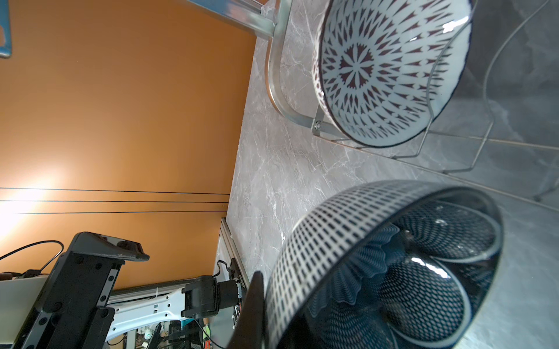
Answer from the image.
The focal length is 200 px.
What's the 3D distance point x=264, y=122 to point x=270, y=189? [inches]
6.7 inches
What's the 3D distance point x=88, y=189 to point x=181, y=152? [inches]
11.3 inches
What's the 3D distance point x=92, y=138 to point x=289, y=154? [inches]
23.4 inches
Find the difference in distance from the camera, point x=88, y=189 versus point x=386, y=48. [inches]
17.8 inches
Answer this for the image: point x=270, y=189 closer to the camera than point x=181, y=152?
yes
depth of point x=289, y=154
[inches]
15.8 inches
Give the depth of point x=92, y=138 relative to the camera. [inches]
22.7 inches
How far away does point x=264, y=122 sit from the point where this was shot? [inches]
20.5 inches
